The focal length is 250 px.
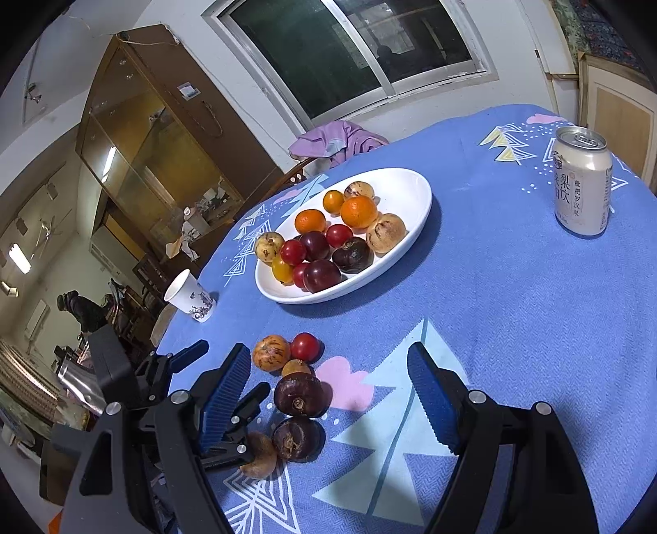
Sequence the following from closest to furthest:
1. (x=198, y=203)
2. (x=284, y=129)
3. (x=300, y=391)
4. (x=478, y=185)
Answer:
1. (x=300, y=391)
2. (x=478, y=185)
3. (x=284, y=129)
4. (x=198, y=203)

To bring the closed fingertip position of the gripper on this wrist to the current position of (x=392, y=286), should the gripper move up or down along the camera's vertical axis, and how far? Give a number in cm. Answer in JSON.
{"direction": "up", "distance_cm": 3.0}

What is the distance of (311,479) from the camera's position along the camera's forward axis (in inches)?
6.03

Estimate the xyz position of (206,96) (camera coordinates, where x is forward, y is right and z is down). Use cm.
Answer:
(99.9, -68.2, -101.3)

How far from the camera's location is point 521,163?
0.245 m

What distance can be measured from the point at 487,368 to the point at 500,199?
0.658 feet

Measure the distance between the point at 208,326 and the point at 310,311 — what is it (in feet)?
0.745

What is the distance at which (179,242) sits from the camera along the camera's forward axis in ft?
4.830

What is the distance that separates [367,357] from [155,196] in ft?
5.991

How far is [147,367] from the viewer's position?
211 millimetres

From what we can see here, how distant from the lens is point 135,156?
108.8cm

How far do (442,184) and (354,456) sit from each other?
0.334m

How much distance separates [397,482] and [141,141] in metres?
1.733

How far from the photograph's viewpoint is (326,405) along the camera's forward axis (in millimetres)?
196

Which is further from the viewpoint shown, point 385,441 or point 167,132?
point 167,132

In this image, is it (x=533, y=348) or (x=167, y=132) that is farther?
(x=167, y=132)

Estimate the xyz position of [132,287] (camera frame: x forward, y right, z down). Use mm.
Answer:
(3463, -3503, 126)

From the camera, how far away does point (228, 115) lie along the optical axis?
1143 mm

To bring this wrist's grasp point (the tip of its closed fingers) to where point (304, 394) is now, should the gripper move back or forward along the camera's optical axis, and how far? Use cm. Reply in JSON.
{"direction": "forward", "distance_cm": 5.3}

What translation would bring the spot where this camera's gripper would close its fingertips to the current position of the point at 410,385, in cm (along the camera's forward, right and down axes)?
(4.2, 5.9, 4.3)

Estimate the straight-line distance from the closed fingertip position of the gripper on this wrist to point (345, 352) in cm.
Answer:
10.0

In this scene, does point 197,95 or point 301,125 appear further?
point 301,125

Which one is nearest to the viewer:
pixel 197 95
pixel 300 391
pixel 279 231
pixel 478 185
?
pixel 300 391

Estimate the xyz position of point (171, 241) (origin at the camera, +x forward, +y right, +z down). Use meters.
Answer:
(1.739, -1.287, -0.311)

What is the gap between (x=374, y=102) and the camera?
1.137 metres

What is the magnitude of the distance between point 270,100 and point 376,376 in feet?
4.888

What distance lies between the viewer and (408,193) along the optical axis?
31.2cm
